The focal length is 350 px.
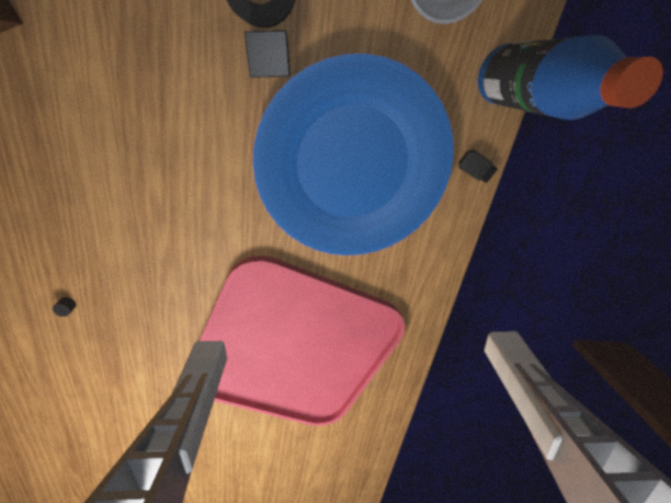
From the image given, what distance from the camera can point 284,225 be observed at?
0.417m

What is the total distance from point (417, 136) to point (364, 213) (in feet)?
0.348

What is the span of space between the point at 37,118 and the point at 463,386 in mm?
1884

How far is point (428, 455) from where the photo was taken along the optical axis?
2.026 m

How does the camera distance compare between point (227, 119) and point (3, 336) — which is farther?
point (3, 336)

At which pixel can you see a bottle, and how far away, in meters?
(567, 77), 0.259 meters

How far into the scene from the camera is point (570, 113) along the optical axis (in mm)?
276

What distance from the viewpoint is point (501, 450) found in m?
2.072

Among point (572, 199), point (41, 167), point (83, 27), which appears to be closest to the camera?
point (83, 27)

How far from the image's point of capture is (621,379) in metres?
1.479

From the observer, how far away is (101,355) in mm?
503

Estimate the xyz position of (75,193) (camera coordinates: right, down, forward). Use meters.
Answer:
(-0.294, -0.066, 0.391)

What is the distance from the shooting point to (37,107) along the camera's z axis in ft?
1.141

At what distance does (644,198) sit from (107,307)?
1.749m

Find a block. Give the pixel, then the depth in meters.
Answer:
[268,53], 0.313 meters

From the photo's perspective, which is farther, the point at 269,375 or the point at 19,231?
the point at 269,375

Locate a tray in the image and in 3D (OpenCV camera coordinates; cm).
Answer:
[298,341], at (-5.5, 13.3, 52.1)

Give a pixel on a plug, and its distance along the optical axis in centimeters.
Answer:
[477,166], 41.0 centimeters

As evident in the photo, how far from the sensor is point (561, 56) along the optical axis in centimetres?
26.3

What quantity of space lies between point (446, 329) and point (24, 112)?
1553mm

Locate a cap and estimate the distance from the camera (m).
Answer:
(64, 307), 0.442 m

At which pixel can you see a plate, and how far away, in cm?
(353, 155), 39.7 cm

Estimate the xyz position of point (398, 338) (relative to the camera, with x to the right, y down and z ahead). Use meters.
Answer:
(0.092, 0.127, 0.520)
